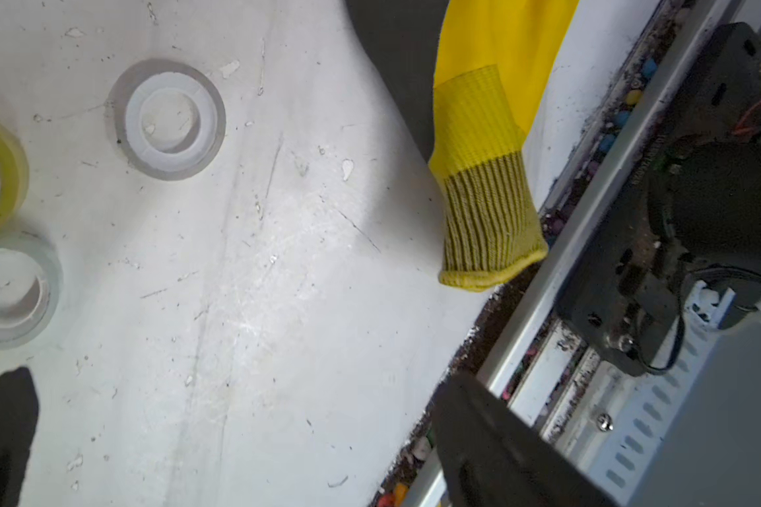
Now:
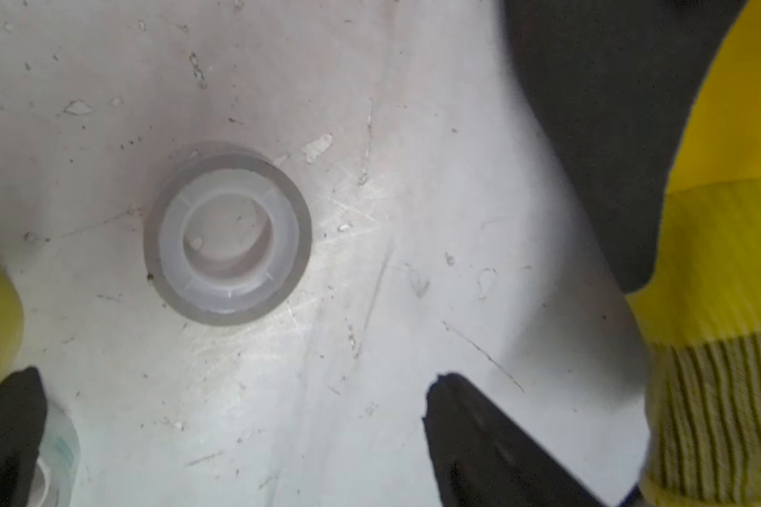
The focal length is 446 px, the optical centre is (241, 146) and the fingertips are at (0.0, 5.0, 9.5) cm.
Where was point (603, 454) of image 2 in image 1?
[441, 305]
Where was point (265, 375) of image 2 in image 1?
[198, 228]
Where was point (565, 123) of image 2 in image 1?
[380, 53]
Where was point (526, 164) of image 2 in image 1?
[366, 88]
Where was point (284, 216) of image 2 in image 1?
[208, 109]
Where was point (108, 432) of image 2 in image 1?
[84, 268]
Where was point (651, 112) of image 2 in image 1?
[421, 39]
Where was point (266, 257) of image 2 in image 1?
[197, 138]
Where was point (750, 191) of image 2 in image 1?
[471, 78]
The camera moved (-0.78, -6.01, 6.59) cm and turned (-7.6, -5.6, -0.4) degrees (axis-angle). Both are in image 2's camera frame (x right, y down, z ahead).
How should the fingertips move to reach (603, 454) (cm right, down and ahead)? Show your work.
Same point in image 1: (441, 305)
Lens distortion: small
Corrected for the turn = (441, 305) rotated by (7.6, 5.6, 0.4) degrees = (486, 249)
Shift in y = 249 − 454 = -205 px
Pixels from centre = 249 − 146 = 103 px
Depth = (focal length × move down − pixels from centre × move ahead) / shift = (446 × (-6.01) − 103 × 6.59) / (-205) = (-2680.46 − 678.77) / (-205) = -3359.23 / (-205) = 16.4 cm
Right of the camera ≈ 13.4 cm
Down from the camera ≈ 10.7 cm
From the fingertips = (right, down, depth) − fingertips = (13.4, 10.7, 16.4) − (0.0, 5.0, 9.5) = (13.4, 5.7, 6.9) cm
Between the fingers? no
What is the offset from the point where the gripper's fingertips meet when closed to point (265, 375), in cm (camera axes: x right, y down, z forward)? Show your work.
Same point in image 1: (198, 228)
Lens distortion: small
Corrected for the turn = (198, 228) rotated by (7.6, 5.6, 0.4) degrees = (242, 168)
Shift in y = 168 − 375 = -207 px
Pixels from centre = 168 − 146 = 22 px
Depth = (focal length × move down − pixels from centre × move ahead) / shift = (446 × (-6.01) − 22 × 6.59) / (-207) = (-2680.46 − 144.98) / (-207) = -2825.44 / (-207) = 13.6 cm
Right of the camera ≈ 0.7 cm
Down from the camera ≈ 6.6 cm
From the fingertips = (right, down, depth) − fingertips = (0.7, 6.6, 13.6) − (0.0, 5.0, 9.5) = (0.7, 1.6, 4.1) cm
Between the fingers? no
